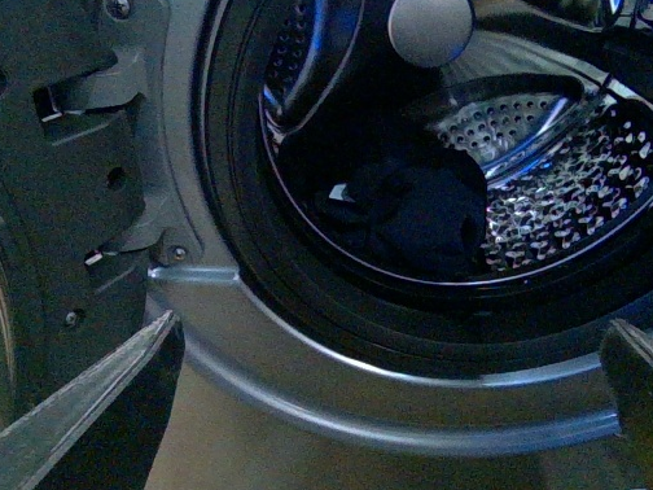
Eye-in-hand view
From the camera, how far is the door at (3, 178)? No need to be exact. Looks like 0.20 metres.
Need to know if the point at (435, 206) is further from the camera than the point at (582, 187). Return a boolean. false
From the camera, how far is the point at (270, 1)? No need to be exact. About 0.24 metres from the camera.
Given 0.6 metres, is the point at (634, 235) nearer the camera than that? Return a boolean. true
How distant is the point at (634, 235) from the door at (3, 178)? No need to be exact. Just about 0.41 metres.
